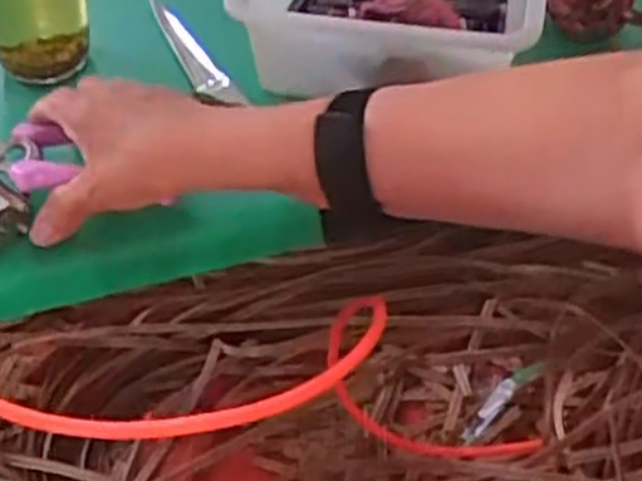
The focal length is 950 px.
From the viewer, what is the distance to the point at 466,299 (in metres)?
1.21

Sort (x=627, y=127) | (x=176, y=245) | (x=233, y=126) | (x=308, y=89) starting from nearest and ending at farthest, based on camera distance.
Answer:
(x=627, y=127)
(x=233, y=126)
(x=176, y=245)
(x=308, y=89)

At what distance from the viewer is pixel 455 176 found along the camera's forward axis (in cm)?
44.5

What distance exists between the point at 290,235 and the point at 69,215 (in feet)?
0.47

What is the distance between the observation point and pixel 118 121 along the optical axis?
0.53 m

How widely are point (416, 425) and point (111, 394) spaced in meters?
0.36

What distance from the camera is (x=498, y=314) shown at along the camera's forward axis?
120.1 centimetres

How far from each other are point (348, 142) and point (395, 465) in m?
0.62

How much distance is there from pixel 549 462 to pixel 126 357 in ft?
1.61

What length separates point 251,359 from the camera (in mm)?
1133

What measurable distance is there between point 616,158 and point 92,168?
274mm

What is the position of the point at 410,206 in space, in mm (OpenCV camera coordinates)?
(44, -17, 480)

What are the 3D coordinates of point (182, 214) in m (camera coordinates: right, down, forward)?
(-0.082, -0.016, 0.558)

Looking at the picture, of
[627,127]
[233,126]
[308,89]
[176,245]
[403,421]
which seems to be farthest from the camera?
[403,421]

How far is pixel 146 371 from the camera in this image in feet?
3.70

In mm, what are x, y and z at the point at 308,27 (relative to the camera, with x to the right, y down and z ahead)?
(-9, -138, 612)

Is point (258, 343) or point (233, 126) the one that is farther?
point (258, 343)

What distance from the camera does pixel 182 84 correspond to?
0.74m

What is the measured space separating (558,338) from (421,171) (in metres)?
0.75

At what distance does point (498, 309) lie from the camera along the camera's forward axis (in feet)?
3.95

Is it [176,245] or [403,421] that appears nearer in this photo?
[176,245]

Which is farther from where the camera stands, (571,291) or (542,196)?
(571,291)

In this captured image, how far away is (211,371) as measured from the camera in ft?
3.68
